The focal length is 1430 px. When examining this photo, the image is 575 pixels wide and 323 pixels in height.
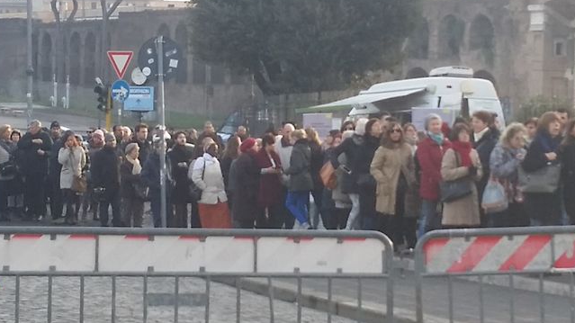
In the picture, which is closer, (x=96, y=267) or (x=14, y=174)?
(x=96, y=267)

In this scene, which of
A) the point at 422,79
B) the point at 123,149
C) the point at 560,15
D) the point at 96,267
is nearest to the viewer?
the point at 96,267

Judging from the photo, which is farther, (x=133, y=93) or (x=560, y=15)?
(x=560, y=15)

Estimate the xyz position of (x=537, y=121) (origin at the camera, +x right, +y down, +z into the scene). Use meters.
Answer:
(2.36, -0.37, 13.53)

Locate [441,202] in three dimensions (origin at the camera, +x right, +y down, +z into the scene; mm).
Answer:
(1495, 402, 13945)

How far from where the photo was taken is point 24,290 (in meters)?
7.46

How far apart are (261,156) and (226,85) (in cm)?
5802

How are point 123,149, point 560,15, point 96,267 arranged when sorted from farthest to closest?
point 560,15 → point 123,149 → point 96,267

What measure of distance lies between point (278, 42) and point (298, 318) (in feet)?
125

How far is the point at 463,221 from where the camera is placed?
528 inches

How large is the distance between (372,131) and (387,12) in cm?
3121

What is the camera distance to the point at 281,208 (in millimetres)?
17336

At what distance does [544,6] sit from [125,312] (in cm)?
5668

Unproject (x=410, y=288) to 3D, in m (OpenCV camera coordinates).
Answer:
(0.63, 0.65, 7.36)

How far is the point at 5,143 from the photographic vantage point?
21661 mm

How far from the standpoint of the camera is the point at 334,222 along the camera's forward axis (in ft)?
54.8

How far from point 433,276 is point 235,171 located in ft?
31.9

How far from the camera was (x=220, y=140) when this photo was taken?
22.1 meters

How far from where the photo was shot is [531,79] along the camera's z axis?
63964 mm

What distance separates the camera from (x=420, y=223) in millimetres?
14353

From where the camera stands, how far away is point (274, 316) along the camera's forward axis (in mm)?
7510

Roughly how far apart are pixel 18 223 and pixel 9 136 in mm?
1340

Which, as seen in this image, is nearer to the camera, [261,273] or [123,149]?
[261,273]
